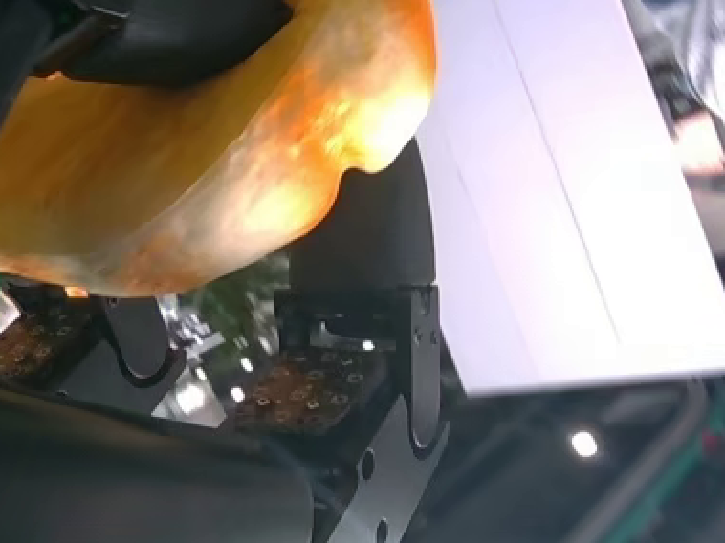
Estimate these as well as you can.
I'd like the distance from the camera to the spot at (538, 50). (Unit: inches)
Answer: 91.1 inches.
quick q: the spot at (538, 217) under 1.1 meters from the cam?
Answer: No.
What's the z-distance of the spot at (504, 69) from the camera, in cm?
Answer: 240.4 centimeters.
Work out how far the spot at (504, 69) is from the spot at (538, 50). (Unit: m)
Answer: 0.129 meters.
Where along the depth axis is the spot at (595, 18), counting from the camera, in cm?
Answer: 218.5 centimeters.
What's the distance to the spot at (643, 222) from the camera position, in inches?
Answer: 91.7 inches.
